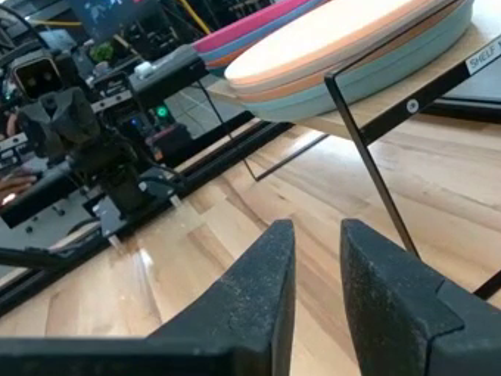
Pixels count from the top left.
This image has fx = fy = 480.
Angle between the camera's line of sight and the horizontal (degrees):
22
